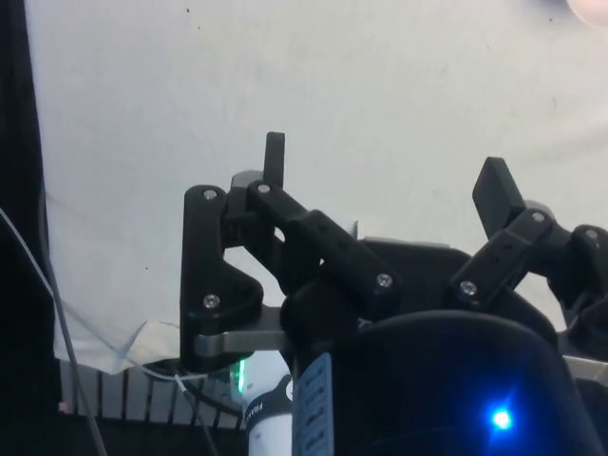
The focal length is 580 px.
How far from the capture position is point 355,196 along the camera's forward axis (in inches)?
27.95

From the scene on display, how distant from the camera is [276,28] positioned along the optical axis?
0.57m

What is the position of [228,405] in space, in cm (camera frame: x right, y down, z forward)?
(-13.5, 28.9, 100.4)

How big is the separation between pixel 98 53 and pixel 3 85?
121 millimetres

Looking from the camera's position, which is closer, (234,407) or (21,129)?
(21,129)

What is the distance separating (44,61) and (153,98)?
110 mm

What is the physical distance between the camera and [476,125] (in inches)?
25.56

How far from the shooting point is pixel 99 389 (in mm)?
972

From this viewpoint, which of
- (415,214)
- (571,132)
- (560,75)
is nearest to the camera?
(560,75)

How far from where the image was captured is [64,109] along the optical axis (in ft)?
2.04

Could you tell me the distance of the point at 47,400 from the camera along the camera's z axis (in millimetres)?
988

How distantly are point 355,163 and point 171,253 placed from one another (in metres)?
0.27

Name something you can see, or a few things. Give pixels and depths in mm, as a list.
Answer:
- cloth (284, 77): 605 mm

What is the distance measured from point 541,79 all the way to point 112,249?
0.55 metres

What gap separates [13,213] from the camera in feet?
2.39

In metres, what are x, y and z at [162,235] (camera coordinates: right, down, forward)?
(-0.185, -0.004, 0.746)

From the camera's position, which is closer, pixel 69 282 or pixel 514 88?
pixel 514 88

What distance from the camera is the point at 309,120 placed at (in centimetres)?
63.9
